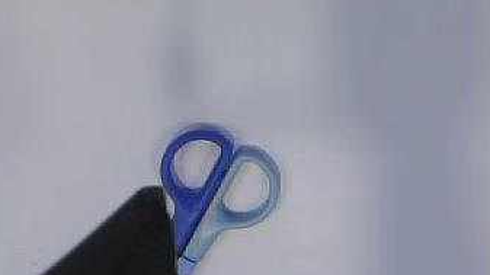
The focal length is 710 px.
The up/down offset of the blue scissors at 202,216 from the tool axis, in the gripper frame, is 12 centimetres down.
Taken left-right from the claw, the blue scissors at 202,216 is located 6 centimetres left.
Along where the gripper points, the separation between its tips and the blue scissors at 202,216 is 16 centimetres.
